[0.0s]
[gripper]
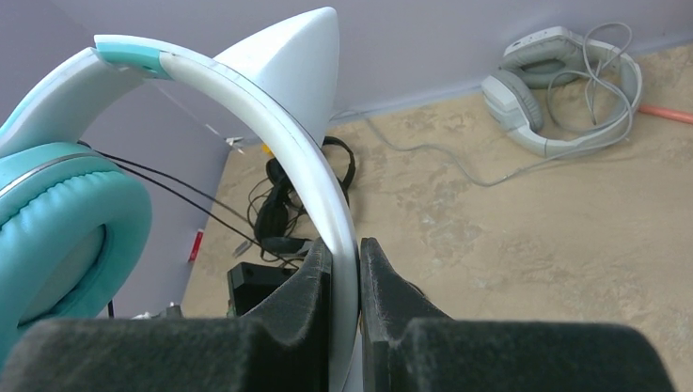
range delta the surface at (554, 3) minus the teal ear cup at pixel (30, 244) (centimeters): 44.4
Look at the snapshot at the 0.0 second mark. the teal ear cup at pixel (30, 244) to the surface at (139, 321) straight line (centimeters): 12.1
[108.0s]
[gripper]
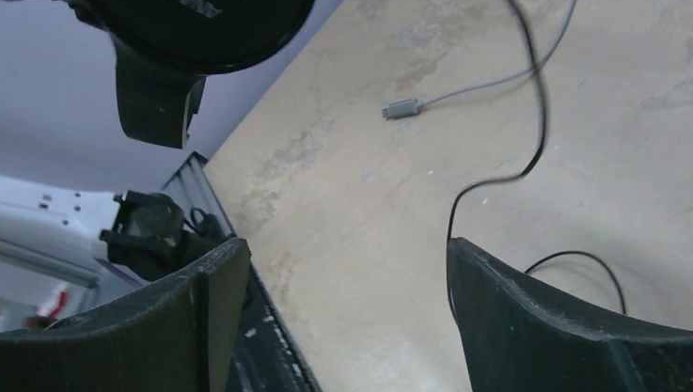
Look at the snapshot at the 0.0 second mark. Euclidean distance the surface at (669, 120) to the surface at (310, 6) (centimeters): 54.4
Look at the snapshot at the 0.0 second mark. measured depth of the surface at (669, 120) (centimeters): 53.5
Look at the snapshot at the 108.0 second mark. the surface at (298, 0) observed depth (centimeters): 12.9
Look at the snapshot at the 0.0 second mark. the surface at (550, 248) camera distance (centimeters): 53.7
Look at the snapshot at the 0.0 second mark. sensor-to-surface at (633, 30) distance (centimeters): 58.0
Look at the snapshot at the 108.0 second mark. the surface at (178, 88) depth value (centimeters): 15.0
